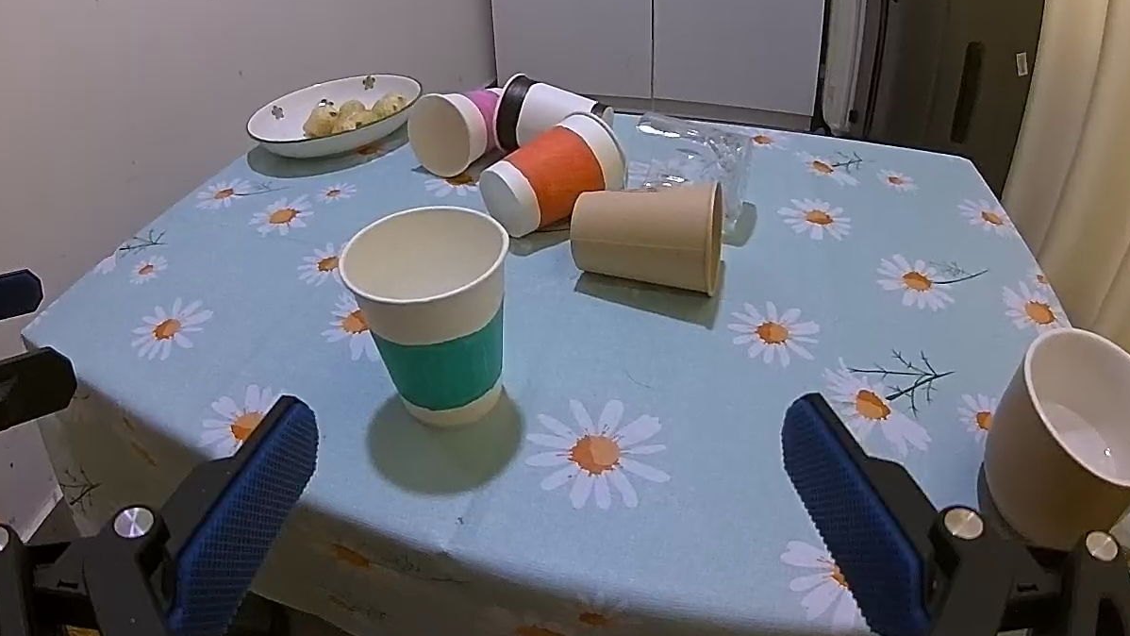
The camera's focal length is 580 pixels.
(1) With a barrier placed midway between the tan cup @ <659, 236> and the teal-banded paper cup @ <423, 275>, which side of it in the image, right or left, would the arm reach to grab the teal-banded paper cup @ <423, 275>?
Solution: Left
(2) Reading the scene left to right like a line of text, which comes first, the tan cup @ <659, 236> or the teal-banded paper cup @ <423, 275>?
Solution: The teal-banded paper cup
